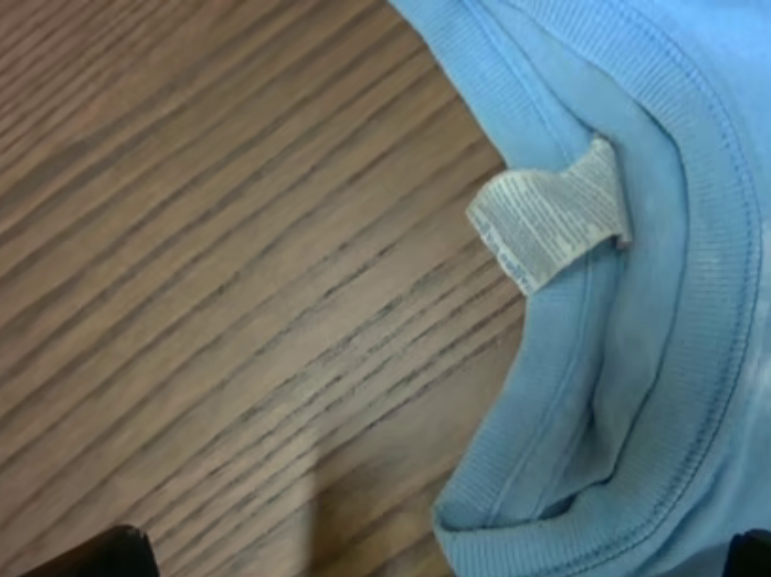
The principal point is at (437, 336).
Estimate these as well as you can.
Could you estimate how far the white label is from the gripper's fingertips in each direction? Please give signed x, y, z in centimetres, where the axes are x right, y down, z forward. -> (2.5, -6.3, 4.7)
